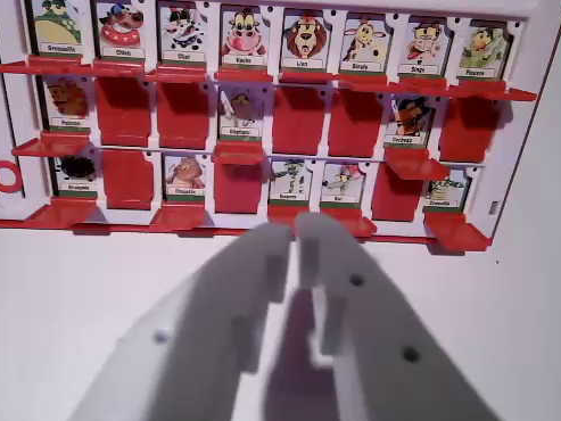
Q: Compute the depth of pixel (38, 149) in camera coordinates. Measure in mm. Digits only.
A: 195
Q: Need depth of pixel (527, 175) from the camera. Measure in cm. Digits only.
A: 29
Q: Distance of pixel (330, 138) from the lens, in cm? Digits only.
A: 22
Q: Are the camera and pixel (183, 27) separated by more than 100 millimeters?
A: yes
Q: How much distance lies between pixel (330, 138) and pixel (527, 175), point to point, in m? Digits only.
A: 0.16
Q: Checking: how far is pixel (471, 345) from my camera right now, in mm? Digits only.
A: 246
